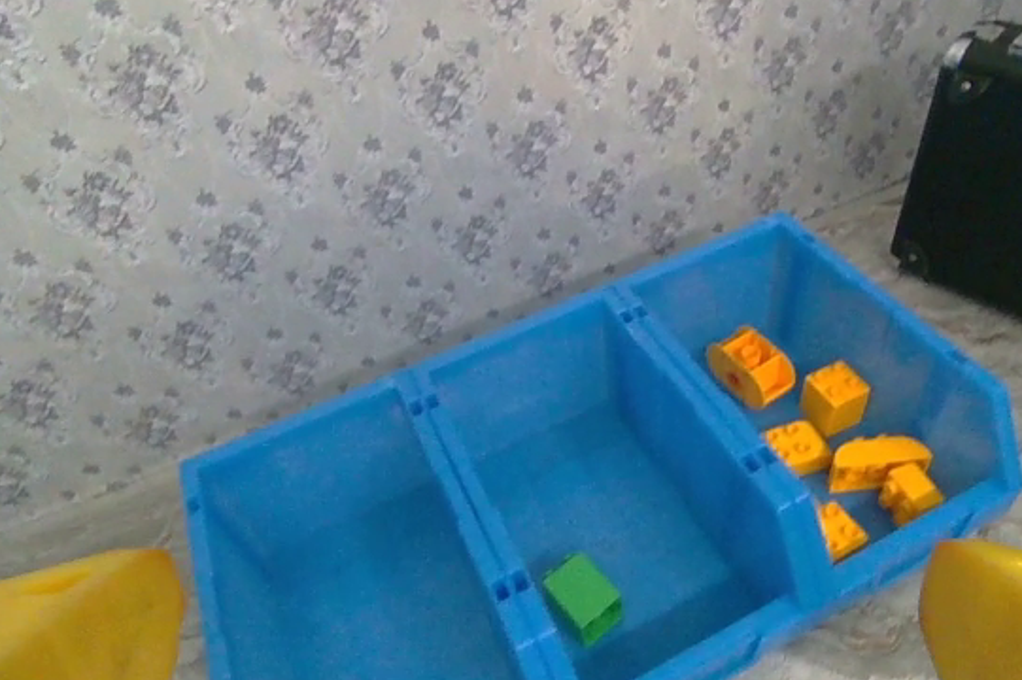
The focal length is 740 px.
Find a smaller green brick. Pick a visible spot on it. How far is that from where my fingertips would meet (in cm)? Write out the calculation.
Where the fingertips would meet: at (546, 587), depth ≈ 9.3 cm
Smaller green brick: at (584, 595), depth ≈ 44.7 cm
Ahead = object depth − fingertip depth = 44.7 − 9.3 = 35.4 cm
Right of the fingertips ≈ 2.8 cm
Down from the fingertips ≈ 13.8 cm
Total distance = √(ahead² + right² + down²) = √(35.4² + 2.8² + 13.8²) = 38.1 cm
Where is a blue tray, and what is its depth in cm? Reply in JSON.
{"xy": [378, 535], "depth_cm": 52.9}
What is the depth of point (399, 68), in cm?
49.4
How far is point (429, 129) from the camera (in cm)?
52.9
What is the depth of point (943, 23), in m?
0.664
